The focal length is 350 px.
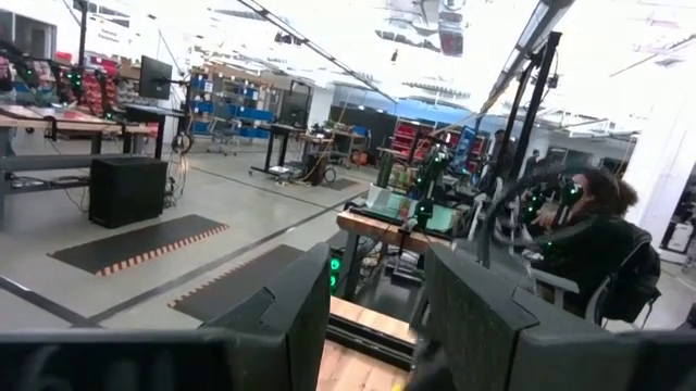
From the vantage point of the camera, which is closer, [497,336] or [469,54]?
[497,336]

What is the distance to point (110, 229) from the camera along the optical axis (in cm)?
307.4

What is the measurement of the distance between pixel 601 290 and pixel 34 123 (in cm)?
391.6

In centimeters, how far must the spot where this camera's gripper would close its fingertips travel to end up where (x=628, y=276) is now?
218.0

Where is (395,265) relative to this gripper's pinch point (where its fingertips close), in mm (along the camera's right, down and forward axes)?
(347, 511, 2679)

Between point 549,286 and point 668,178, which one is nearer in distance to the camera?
point 549,286

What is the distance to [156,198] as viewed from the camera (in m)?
3.500

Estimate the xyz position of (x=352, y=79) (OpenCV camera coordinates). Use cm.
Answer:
(4.6, -196.4, 581.0)

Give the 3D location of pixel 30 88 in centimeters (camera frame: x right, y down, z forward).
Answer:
(-261.0, -90.1, 284.8)

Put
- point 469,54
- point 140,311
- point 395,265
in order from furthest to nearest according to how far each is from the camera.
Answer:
point 469,54
point 395,265
point 140,311

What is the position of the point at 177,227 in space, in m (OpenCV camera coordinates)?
(-1.680, 0.283, 3.418)

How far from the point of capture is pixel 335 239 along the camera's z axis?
100.68 inches

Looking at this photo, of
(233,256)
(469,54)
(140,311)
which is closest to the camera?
(140,311)

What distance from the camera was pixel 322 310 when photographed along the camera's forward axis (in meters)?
0.085

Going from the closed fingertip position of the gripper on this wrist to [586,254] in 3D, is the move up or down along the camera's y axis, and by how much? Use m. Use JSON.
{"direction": "down", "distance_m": 0.258}

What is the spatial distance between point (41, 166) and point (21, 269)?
1.106 metres

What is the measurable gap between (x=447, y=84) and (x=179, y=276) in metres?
4.614

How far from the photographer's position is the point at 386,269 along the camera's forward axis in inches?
112.27

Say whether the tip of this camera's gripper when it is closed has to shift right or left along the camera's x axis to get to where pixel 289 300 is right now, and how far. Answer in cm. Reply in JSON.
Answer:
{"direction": "left", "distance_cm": 2.2}

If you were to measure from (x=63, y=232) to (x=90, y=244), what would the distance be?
31.2cm

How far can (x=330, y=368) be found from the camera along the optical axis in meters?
0.680

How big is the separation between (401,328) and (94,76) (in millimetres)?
4006

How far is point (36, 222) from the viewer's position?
9.435 feet

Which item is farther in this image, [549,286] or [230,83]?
[230,83]

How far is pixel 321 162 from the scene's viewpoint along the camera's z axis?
600.7 cm

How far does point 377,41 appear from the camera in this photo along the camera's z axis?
559.1 cm

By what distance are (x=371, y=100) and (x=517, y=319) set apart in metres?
5.995
